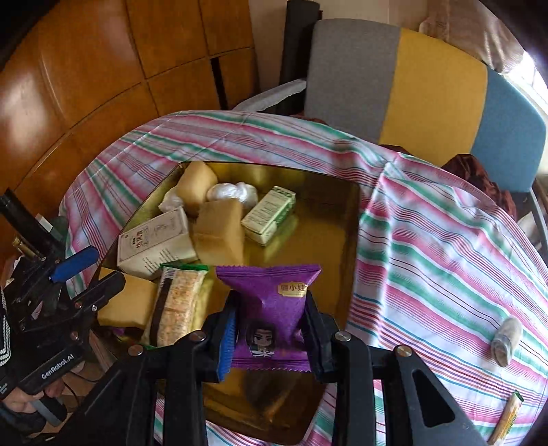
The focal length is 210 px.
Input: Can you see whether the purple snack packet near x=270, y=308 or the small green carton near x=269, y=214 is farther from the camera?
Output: small green carton
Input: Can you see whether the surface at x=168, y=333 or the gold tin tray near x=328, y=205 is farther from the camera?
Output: gold tin tray near x=328, y=205
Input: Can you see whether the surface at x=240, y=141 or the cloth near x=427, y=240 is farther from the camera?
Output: surface at x=240, y=141
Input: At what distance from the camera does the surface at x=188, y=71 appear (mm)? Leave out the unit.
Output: 710
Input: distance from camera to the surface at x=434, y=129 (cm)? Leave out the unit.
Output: 51.6
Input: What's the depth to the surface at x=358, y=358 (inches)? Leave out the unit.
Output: 2.5
